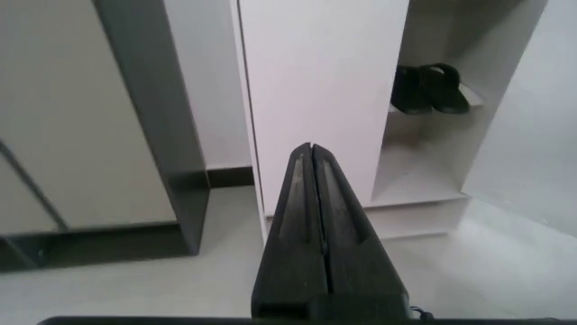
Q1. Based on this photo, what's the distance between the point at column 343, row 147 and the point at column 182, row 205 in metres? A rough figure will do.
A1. Approximately 0.33 m.

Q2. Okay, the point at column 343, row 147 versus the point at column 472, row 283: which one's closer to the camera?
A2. The point at column 343, row 147 is in front.

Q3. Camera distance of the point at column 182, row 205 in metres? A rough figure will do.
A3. Close to 0.59 m.

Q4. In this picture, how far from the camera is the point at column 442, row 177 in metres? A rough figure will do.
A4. 0.64 m or so.

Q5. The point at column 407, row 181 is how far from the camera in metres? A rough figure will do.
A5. It's roughly 0.64 m from the lens.

